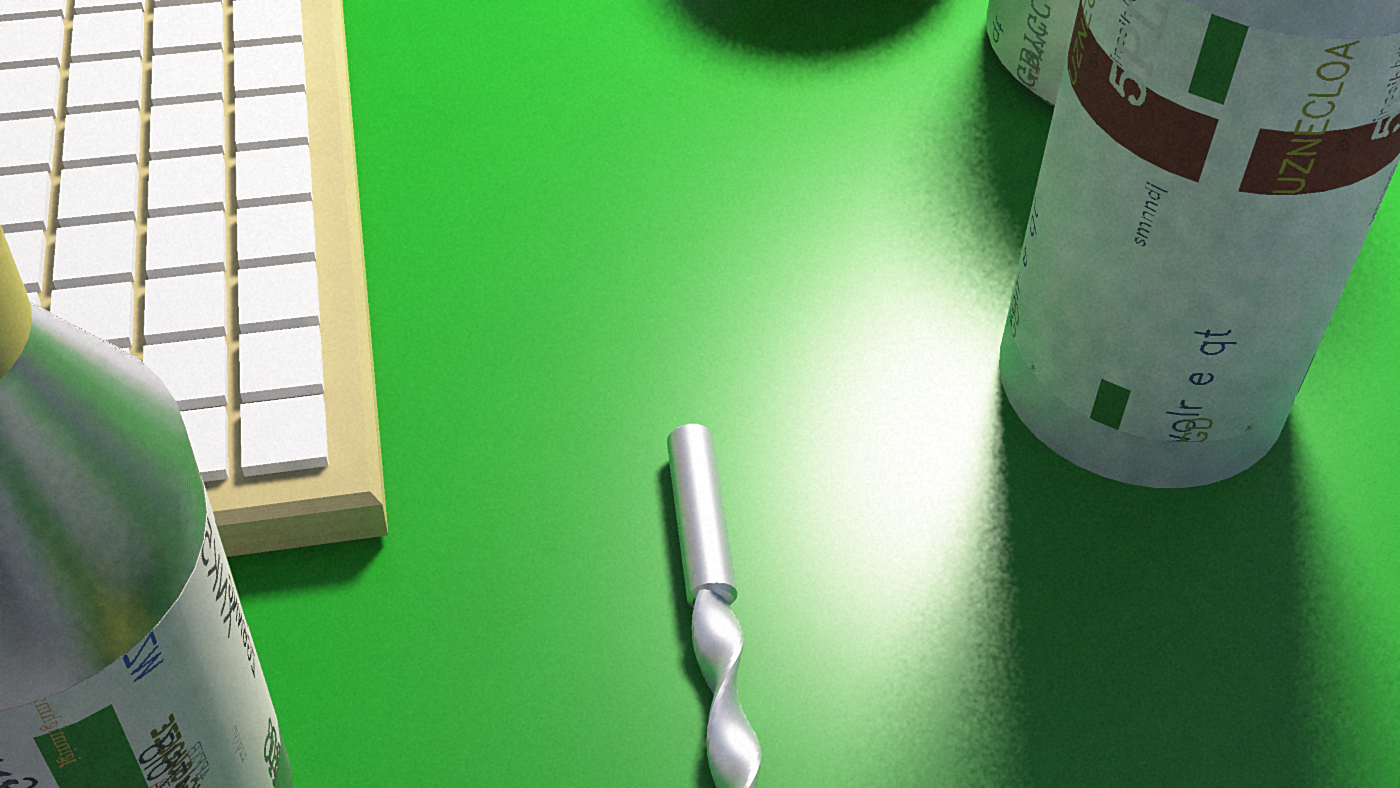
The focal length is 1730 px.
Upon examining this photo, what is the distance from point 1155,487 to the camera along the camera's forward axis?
0.354 m

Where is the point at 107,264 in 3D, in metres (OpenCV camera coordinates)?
(-0.125, -0.027, 0.365)

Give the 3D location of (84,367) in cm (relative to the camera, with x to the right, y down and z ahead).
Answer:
(-7.9, -0.3, 22.2)

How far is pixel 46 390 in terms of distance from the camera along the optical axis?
0.213 m

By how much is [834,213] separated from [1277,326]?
0.118 m

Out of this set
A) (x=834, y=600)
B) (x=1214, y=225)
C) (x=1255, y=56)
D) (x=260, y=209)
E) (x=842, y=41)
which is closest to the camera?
(x=1255, y=56)

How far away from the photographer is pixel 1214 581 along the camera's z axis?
339 millimetres

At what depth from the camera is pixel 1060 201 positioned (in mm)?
324

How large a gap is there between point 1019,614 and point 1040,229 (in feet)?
0.245

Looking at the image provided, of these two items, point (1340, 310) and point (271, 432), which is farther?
point (1340, 310)

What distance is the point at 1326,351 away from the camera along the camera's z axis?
0.380 m

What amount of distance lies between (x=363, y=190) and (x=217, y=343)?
7.0 cm

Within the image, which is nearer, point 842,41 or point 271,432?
point 271,432

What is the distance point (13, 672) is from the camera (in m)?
0.218

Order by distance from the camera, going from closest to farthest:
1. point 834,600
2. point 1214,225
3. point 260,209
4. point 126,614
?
1. point 126,614
2. point 1214,225
3. point 834,600
4. point 260,209

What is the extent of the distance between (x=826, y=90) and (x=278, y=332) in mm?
157

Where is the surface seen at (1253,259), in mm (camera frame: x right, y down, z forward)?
(98, -24, 304)

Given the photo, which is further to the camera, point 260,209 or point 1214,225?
point 260,209

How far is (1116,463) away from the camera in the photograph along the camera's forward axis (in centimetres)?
35.1

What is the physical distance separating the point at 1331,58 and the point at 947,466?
0.119 meters

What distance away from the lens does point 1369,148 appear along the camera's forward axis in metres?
0.289

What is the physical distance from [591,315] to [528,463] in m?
0.044

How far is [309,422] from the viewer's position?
0.338 metres
